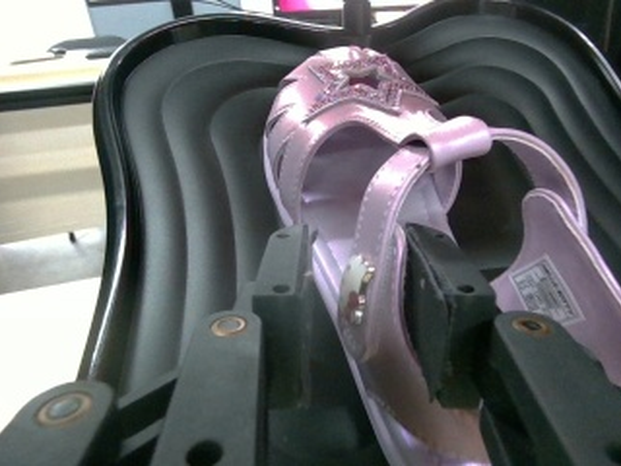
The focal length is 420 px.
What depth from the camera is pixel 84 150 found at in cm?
111.0

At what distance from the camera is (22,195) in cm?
115.9

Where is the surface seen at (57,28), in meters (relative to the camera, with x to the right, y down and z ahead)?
(-1.040, -0.841, 1.730)

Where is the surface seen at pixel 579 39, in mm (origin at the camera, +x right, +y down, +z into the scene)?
(160, -115, 247)

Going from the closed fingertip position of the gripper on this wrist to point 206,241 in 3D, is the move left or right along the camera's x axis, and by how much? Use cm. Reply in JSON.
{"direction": "left", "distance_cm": 5.4}

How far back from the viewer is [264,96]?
22.1 centimetres

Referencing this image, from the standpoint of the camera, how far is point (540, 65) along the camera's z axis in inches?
9.68

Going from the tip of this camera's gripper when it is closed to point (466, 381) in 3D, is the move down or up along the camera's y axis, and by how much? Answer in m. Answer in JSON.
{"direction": "down", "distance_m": 0.020}

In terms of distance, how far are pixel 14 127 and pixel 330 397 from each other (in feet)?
3.971

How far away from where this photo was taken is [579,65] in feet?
0.796

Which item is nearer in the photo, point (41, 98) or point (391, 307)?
point (391, 307)

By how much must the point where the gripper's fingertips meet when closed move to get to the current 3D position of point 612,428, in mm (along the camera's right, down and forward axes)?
(26, 17, -62)

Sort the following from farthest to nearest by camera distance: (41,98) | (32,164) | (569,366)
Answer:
(32,164) > (41,98) > (569,366)

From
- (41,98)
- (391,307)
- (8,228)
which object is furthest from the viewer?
(8,228)

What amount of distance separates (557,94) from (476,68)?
0.047 m

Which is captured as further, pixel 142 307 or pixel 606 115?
pixel 606 115

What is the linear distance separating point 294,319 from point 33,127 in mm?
1226

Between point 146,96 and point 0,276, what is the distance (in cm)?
174.0

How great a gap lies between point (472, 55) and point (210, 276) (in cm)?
20.1

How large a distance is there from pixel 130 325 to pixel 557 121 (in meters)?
0.231

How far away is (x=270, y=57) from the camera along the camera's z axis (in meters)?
0.234

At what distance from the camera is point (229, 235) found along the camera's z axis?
0.175 m

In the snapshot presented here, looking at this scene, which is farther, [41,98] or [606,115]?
[41,98]

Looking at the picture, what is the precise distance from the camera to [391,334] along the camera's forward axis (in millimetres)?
92

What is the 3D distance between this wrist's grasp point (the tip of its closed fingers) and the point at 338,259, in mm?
24

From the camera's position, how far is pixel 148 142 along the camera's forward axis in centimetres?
20.2

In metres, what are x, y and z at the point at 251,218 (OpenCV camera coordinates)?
(-0.025, -0.006, 0.181)
